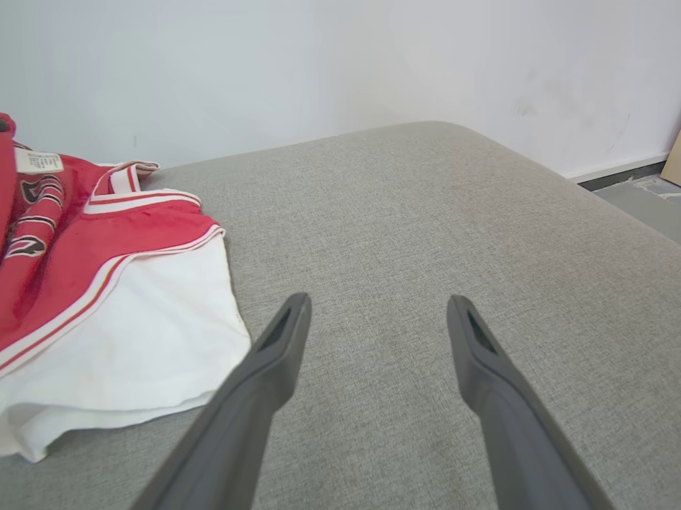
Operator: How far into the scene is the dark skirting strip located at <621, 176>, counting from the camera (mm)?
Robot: 911
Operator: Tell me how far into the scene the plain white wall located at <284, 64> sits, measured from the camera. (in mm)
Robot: 555
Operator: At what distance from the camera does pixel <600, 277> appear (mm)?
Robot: 208
